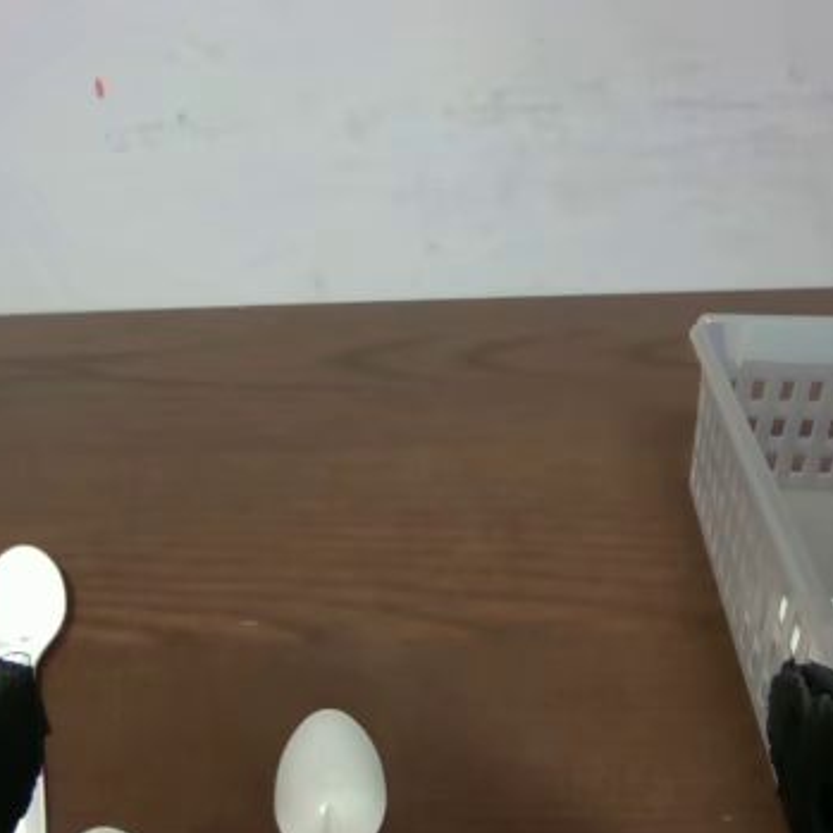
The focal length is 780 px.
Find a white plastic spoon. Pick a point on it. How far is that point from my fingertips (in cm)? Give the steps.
Where the fingertips would meet: at (389, 705), depth ≈ 9.5 cm
White plastic spoon: at (330, 779), depth ≈ 26.7 cm
Ahead = object depth − fingertip depth = 26.7 − 9.5 = 17.2 cm
Right of the fingertips ≈ -2.2 cm
Down from the fingertips ≈ 8.6 cm
Distance = √(ahead² + right² + down²) = √(17.2² + (-2.2)² + 8.6²) = 19.4 cm
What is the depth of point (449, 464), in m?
0.43
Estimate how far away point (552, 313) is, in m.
0.59
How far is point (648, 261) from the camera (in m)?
0.59
